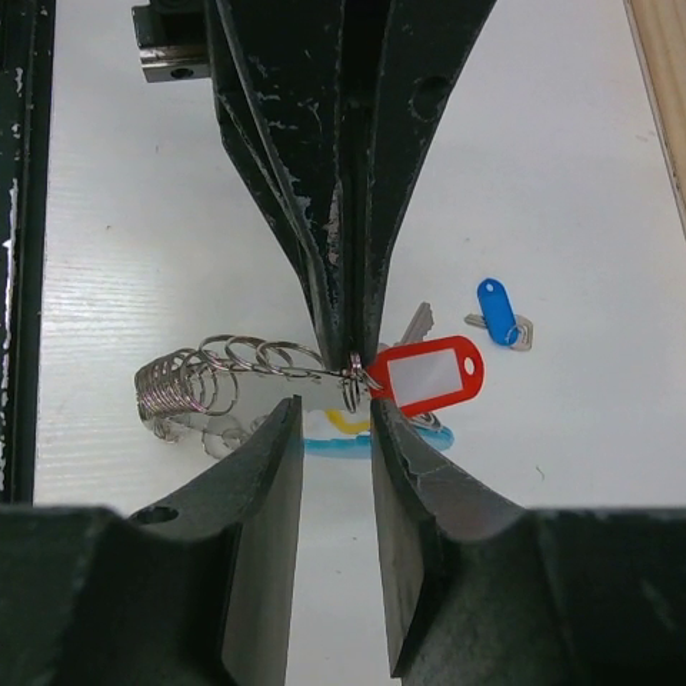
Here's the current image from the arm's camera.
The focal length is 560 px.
In a depth map where nearer surfaces are rendered brighter, which of the red-tagged key located at (432, 375) or the blue handle would appear brighter?
Answer:
the red-tagged key
Moving straight at a fixed speed, which of the red-tagged key located at (432, 375) or the blue handle would take the camera fewer seconds to touch?
Answer:
the red-tagged key
To separate the blue handle from the gripper, is it good advice to move the blue handle toward the camera image's right?
Answer:
yes
